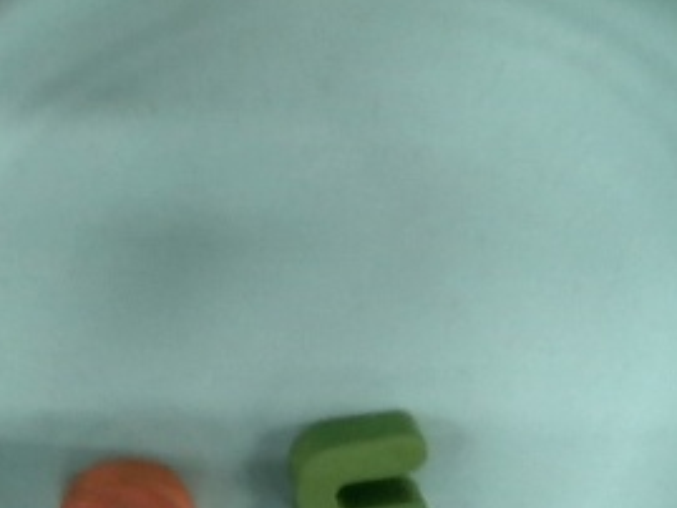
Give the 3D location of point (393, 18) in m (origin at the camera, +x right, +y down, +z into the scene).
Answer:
(0.008, -0.036, 0.150)

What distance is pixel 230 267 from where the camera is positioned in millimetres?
163

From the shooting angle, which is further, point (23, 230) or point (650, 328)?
point (650, 328)

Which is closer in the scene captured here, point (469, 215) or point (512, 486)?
point (469, 215)

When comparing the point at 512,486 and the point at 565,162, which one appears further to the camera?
the point at 512,486

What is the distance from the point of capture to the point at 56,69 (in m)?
0.138

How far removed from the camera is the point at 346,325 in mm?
171

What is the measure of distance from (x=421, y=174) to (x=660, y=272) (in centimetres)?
4.7

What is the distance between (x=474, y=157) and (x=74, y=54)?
0.219ft

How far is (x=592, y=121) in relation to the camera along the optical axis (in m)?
0.163

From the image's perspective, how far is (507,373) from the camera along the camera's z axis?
181mm

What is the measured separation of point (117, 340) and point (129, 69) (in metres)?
0.047

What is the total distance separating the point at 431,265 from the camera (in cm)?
17.0

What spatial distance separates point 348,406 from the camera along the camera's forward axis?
0.582ft

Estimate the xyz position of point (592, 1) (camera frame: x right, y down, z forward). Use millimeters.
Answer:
(37, -37, 148)

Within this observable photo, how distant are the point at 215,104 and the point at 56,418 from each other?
0.205 ft

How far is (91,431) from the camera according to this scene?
0.169 metres

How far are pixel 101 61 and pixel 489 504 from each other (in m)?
0.110

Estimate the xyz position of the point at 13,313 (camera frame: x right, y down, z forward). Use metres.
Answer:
(-0.054, 0.010, 0.157)

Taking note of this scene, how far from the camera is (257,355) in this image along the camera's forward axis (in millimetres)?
170

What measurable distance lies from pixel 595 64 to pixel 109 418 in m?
0.100
